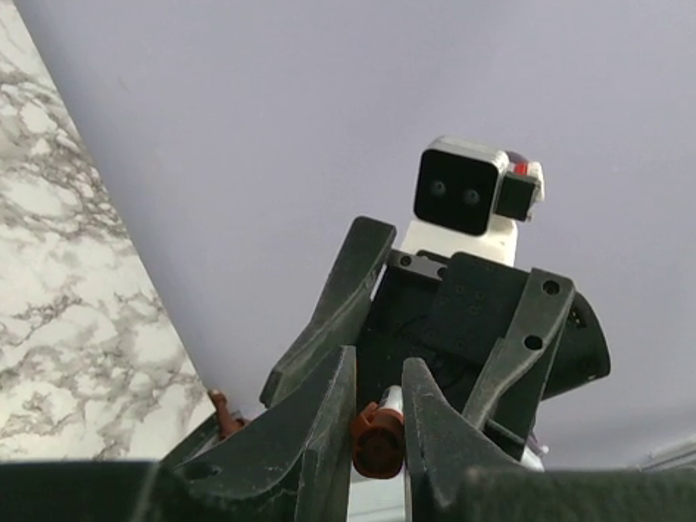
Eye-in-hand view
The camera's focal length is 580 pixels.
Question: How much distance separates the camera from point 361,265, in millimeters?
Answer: Depth: 266mm.

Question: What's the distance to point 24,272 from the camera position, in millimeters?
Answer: Its depth is about 615mm.

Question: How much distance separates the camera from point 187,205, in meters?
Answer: That's 0.839m.

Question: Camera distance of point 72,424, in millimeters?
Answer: 582mm from the camera.

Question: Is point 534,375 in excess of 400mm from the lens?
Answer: No.

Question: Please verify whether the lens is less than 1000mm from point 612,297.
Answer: Yes.

